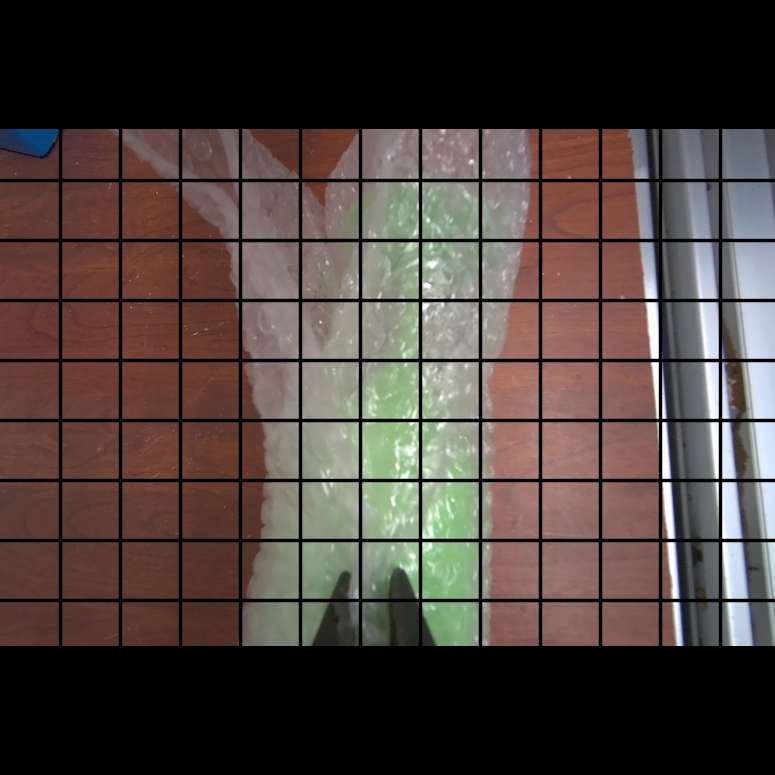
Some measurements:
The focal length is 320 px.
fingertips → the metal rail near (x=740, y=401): 0.20 meters.
